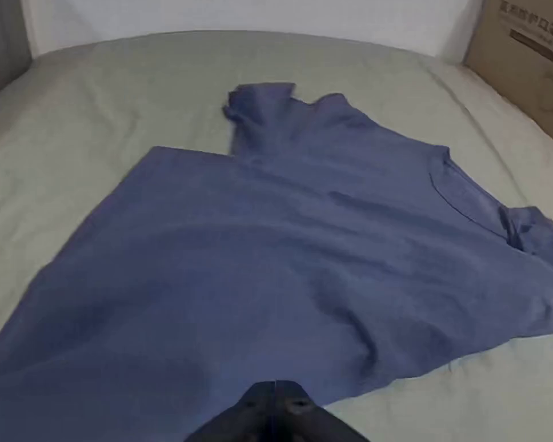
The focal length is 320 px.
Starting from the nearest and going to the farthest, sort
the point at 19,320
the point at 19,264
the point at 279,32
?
1. the point at 19,320
2. the point at 19,264
3. the point at 279,32

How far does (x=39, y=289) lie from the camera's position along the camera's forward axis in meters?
0.22

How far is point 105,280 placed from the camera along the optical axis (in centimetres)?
23.7

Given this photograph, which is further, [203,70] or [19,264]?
[203,70]

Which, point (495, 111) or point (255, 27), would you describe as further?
point (255, 27)

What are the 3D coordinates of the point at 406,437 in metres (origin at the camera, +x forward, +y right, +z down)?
(0.176, 0.089, 0.145)

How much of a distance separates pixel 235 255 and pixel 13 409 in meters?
0.21

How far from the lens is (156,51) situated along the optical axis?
0.71m

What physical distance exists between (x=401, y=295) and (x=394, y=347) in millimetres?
50

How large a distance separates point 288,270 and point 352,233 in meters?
0.08

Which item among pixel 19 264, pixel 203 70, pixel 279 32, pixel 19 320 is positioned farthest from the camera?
pixel 279 32

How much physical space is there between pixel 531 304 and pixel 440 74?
0.80 meters

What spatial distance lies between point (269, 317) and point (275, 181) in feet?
0.52

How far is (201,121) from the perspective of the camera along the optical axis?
44.3 cm

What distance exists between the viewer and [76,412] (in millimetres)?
162

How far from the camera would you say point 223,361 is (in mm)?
204

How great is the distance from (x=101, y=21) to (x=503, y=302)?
117.0 centimetres

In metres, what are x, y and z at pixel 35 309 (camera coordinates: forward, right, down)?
(0.209, -0.196, 0.067)

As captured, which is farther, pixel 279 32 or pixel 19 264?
pixel 279 32

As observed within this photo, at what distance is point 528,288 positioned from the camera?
270 millimetres

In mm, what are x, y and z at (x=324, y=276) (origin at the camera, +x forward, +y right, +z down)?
(260, 39, 45)

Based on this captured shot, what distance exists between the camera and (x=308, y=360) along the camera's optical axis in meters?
0.21

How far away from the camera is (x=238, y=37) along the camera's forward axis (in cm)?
82.3
